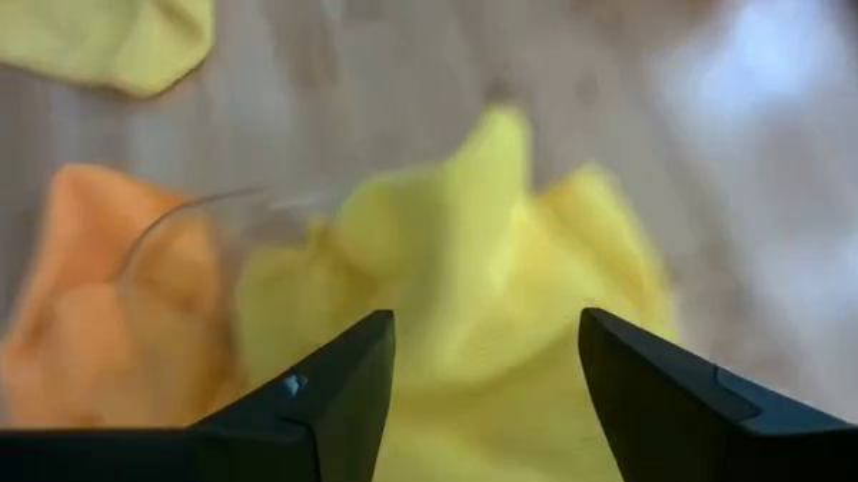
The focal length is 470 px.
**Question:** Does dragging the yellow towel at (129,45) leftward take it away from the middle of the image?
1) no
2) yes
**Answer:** 2

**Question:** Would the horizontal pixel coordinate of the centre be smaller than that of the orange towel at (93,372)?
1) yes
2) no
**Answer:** 2

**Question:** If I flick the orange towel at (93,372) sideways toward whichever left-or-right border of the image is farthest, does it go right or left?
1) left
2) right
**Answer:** 2

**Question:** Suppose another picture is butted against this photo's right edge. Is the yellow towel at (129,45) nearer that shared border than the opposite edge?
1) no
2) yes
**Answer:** 1

